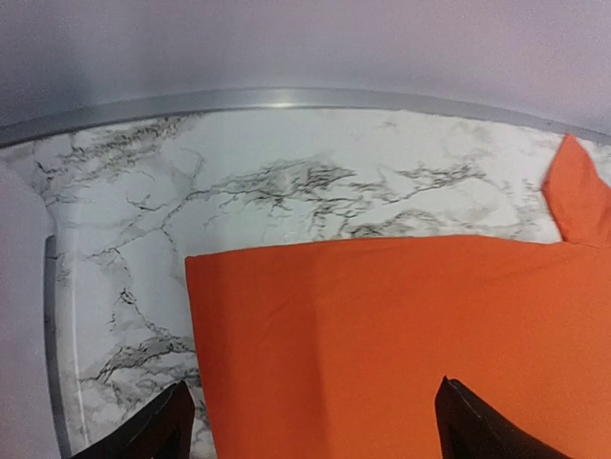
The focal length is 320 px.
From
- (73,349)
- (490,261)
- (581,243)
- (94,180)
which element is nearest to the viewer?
(73,349)

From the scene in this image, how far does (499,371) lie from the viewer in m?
0.240

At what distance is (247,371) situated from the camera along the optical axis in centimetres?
21.1

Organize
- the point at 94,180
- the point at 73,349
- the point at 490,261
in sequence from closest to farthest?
the point at 73,349 → the point at 94,180 → the point at 490,261

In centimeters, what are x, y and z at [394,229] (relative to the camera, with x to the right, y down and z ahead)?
(6.8, -0.5, 25.6)

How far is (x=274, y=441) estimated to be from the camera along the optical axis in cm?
20.0

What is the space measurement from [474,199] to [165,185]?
0.274 metres

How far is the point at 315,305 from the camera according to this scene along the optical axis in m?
0.230

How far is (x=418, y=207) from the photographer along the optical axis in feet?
0.869

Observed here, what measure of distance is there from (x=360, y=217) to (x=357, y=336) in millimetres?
92

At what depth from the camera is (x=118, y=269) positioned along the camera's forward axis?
8.35 inches

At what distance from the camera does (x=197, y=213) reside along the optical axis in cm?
23.2

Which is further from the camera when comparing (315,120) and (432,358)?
(315,120)

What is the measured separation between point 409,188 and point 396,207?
0.073 feet

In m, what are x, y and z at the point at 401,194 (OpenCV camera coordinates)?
(0.076, -0.035, 0.265)

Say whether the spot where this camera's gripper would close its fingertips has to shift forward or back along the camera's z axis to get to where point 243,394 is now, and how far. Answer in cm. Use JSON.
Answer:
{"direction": "forward", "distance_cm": 11.3}

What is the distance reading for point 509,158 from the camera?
11.89 inches

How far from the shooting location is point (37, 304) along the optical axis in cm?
16.7

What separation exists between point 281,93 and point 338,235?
5.49 inches

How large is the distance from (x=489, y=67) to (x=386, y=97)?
0.115m

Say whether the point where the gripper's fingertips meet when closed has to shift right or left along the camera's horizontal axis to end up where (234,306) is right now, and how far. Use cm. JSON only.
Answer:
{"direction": "left", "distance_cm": 5.6}

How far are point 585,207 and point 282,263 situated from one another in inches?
15.20

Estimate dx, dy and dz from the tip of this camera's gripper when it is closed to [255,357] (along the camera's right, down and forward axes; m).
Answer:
(-0.041, 0.032, 0.121)

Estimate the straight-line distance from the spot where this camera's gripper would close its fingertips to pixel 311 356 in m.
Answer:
0.132

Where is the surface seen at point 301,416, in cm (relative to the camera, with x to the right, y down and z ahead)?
(-0.7, 13.0, 20.8)

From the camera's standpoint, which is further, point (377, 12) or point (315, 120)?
point (315, 120)

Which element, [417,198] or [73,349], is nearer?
[73,349]
